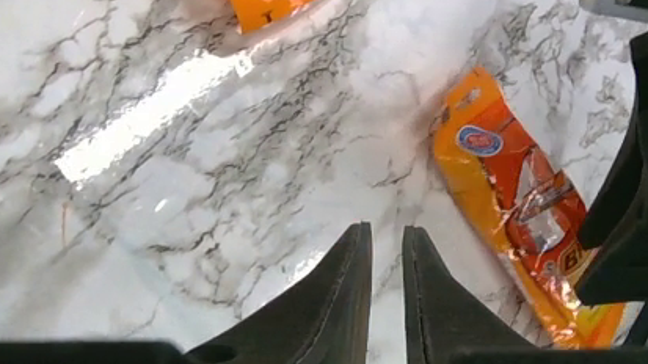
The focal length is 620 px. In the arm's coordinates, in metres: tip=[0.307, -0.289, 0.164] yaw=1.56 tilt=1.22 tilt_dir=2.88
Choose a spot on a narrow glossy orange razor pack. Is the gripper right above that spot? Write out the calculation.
Narrow glossy orange razor pack: pixel (523, 203)
Spot straight below the gripper: (214, 280)
Error right in the image ≈ 0.150 m
Error up in the image ≈ 0.045 m
Image right, in the arm's axes = (cos(yaw), sin(yaw)) = (cos(1.56), sin(1.56)) = (0.011, 1.000)
Image up, in the arm's axes = (-sin(yaw), cos(yaw)) = (-1.000, 0.011)
Move = error right * image right + error up * image up = 0.150 * (0.011, 1.000) + 0.045 * (-1.000, 0.011) = (-0.043, 0.150) m
Goal = tip + move = (0.307, -0.289) + (-0.043, 0.150) = (0.264, -0.139) m
Distance to move = sqrt((-0.043)^2 + 0.150^2) = 0.156 m
Lined up (within 0.02 m)? 0.156 >= 0.02, so no
